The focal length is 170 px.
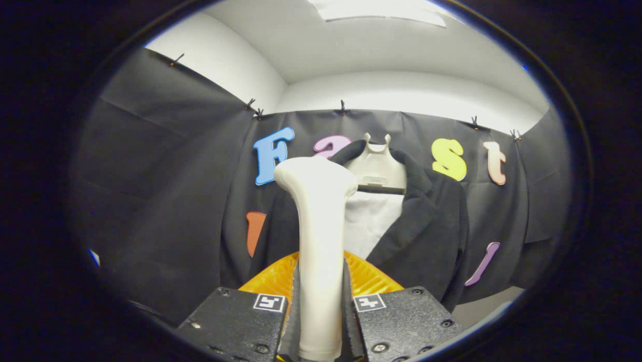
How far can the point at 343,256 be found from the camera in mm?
112

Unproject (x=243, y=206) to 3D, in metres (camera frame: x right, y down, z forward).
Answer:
(-0.352, 0.129, 0.692)

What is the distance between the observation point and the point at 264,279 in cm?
8.5

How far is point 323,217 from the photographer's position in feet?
0.401

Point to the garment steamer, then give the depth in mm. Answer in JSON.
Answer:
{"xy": [317, 245], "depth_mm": 108}

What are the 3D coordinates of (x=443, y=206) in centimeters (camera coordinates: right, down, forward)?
(21.2, 5.0, 22.8)

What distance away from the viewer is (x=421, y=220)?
21.4 centimetres

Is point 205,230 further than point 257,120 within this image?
No

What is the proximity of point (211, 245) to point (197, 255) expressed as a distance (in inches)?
3.51

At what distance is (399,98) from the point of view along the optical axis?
2.840 ft

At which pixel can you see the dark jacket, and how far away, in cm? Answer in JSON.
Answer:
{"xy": [428, 229], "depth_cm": 21.4}

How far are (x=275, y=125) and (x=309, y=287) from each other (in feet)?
3.198

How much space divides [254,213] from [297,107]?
111.6 centimetres

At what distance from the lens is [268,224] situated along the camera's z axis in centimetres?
28.4

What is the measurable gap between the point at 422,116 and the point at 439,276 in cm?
85.0

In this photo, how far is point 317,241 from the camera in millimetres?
110

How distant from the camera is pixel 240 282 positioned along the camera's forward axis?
22.41 inches

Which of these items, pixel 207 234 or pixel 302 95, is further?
pixel 302 95

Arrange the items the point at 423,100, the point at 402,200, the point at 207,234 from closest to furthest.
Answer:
the point at 402,200 < the point at 207,234 < the point at 423,100
